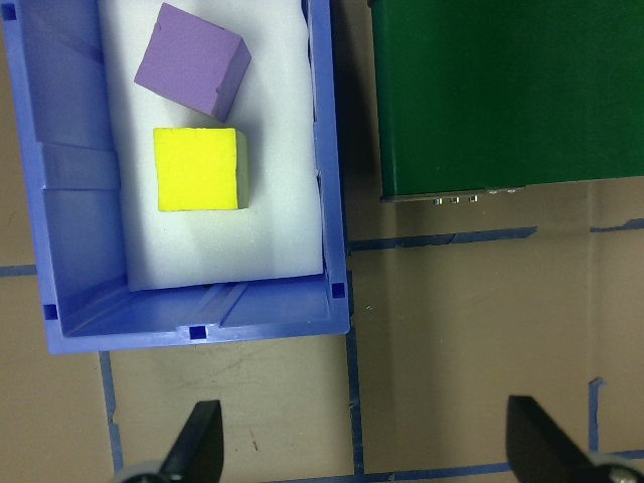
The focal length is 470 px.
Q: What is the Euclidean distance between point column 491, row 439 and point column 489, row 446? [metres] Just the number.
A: 0.008
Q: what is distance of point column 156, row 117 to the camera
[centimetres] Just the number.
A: 39.3
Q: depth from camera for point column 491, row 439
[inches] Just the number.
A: 18.5
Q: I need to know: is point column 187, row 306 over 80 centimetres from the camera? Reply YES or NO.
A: NO
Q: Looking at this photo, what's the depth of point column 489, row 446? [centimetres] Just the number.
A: 47.1
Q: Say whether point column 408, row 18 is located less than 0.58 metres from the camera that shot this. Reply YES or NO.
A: YES
